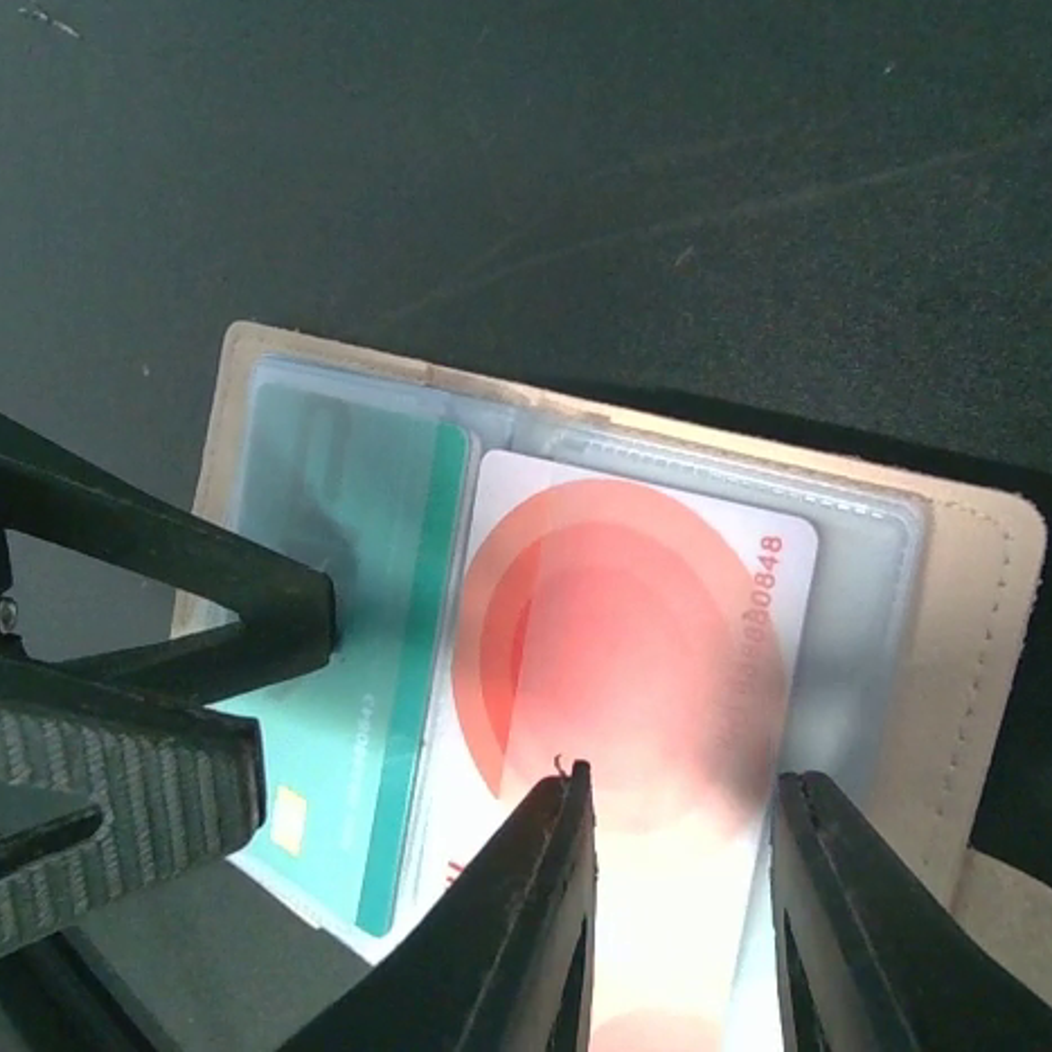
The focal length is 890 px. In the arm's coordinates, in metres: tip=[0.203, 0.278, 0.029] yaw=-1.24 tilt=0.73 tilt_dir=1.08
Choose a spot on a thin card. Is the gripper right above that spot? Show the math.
Thin card: pixel (629, 613)
Going straight down, the gripper lands at: (747, 790)
Error right in the image ≈ -0.016 m
Error up in the image ≈ 0.021 m
Image right, in the arm's axes = (cos(yaw), sin(yaw)) = (cos(-1.24), sin(-1.24)) = (0.325, -0.946)
Image up, in the arm's axes = (-sin(yaw), cos(yaw)) = (0.946, 0.325)
Move = error right × image right + error up × image up = -0.016 × (0.325, -0.946) + 0.021 × (0.946, 0.325) = (0.015, 0.022) m
New position = tip + move = (0.203, 0.278) + (0.015, 0.022) = (0.218, 0.300) m
Length of the move = √(0.015² + 0.022²) = 0.027 m
Lined up (within 0.02 m)? 0.027 ≥ 0.02, so no
